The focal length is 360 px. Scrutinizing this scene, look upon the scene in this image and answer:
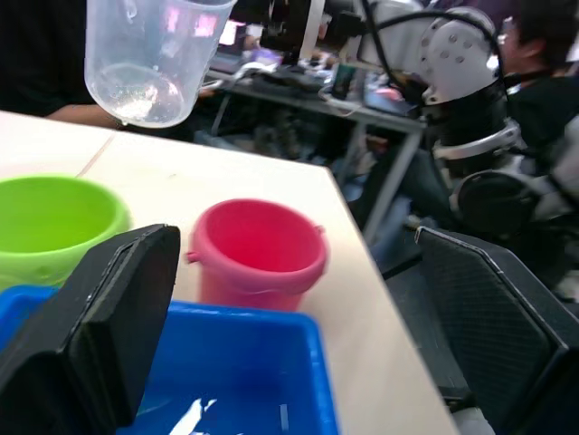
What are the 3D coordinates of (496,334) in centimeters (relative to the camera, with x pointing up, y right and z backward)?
(-2.3, 4.0, -6.7)

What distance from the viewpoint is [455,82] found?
0.30 m

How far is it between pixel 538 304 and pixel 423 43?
0.939 feet

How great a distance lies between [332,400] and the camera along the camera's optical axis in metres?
0.19

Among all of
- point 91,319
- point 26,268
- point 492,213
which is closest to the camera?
point 91,319

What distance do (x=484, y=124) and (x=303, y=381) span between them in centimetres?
26.4

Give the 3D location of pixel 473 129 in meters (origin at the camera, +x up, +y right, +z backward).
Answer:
(0.077, 0.167, -0.317)

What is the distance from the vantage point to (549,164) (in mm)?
312

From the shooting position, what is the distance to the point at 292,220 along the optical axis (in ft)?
1.12

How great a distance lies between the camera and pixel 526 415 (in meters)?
0.06

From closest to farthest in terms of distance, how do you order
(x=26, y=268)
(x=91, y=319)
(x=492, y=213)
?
(x=91, y=319)
(x=26, y=268)
(x=492, y=213)

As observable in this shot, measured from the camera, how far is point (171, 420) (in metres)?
0.23

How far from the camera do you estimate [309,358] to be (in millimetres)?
216

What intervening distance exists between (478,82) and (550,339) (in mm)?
295

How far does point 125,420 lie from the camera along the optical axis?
0.07 meters

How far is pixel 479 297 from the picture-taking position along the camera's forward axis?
0.234 ft

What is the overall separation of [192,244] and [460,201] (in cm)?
25.8

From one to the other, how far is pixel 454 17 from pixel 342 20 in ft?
0.29

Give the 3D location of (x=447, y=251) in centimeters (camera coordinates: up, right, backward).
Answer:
(-0.9, 3.9, -8.6)

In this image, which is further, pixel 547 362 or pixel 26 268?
pixel 26 268

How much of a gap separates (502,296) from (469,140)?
29.9cm

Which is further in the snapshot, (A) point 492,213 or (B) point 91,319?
(A) point 492,213
